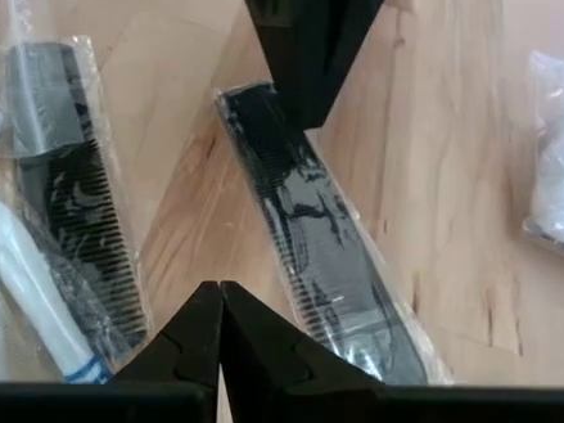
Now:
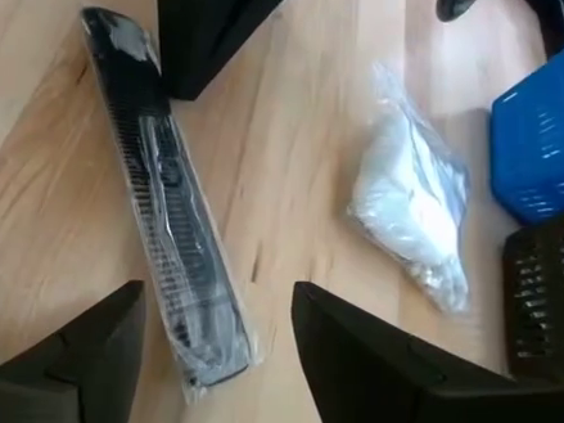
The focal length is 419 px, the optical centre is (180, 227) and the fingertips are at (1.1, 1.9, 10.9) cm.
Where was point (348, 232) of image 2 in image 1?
[534, 251]
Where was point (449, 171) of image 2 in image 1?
out of view
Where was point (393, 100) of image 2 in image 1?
out of view
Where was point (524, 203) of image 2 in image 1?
out of view
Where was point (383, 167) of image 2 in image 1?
out of view
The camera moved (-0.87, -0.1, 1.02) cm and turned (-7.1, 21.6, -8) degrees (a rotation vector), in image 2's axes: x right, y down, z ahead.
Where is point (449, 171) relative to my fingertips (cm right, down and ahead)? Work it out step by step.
In image 1: out of view, so can't triangulate
Estimated depth ≈ 21.7 cm
Right of the camera ≈ 14.1 cm
Down from the camera ≈ -2.9 cm
Offset = (right, down, depth) − fingertips = (14.1, -2.9, 21.7) − (1.1, 1.9, 10.9) = (13.0, -4.8, 10.8) cm
Between the fingers? no
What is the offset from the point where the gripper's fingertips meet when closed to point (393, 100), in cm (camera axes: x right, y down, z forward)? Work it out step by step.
In image 1: out of view, so can't triangulate
Estimated depth ≈ 24.0 cm
Right of the camera = (x − centre x) × depth ÷ focal length = (393 − 180) × 24.0 ÷ 419 = 12.2 cm
Down from the camera = (y − centre y) × depth ÷ focal length = (100 − 227) × 24.0 ÷ 419 = -7.3 cm
Offset = (right, down, depth) − fingertips = (12.2, -7.3, 24.0) − (1.1, 1.9, 10.9) = (11.1, -9.2, 13.1) cm
Between the fingers? no
